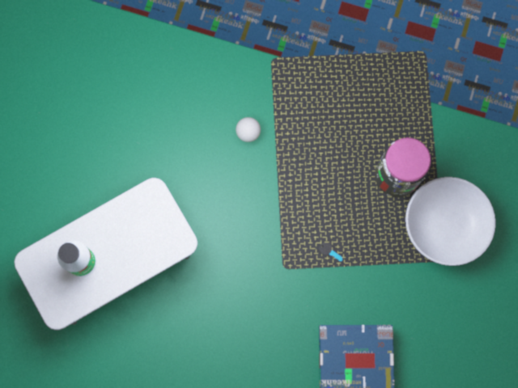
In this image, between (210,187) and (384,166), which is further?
(210,187)

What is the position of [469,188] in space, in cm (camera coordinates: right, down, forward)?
(35.9, -0.9, 156.9)

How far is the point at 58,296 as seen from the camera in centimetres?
146.5

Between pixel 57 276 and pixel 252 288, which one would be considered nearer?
pixel 57 276

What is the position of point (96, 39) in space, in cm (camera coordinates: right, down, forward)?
(-29.1, -27.8, 165.3)

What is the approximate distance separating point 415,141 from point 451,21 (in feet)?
3.351

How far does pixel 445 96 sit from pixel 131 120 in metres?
1.028

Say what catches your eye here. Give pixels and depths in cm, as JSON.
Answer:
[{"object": "jar", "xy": [402, 167], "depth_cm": 147.6}, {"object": "ball", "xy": [248, 129], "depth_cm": 157.8}]

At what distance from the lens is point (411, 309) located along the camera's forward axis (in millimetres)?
1561

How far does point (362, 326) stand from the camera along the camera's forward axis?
4.999 ft

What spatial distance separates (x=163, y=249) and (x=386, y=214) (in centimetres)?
39.4

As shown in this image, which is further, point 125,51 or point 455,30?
point 455,30

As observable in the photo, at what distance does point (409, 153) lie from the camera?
4.858 feet

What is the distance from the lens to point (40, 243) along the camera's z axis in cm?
148.2

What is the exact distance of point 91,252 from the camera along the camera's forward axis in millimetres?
1441

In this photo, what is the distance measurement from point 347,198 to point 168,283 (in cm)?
34.1

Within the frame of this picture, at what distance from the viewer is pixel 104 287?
57.81 inches

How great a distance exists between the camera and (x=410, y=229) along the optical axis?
1.561 metres
